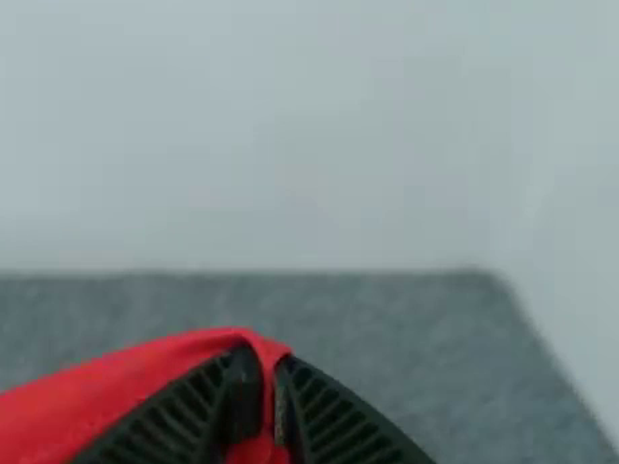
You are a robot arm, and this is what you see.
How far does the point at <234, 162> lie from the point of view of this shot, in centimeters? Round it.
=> 53 cm.
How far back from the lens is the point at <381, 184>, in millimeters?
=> 601 mm.
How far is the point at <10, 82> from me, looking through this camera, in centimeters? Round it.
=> 43 cm.
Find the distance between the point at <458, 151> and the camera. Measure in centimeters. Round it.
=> 60 cm.
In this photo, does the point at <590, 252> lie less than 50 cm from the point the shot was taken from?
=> No.
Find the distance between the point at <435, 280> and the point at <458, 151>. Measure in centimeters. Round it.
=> 15 cm.
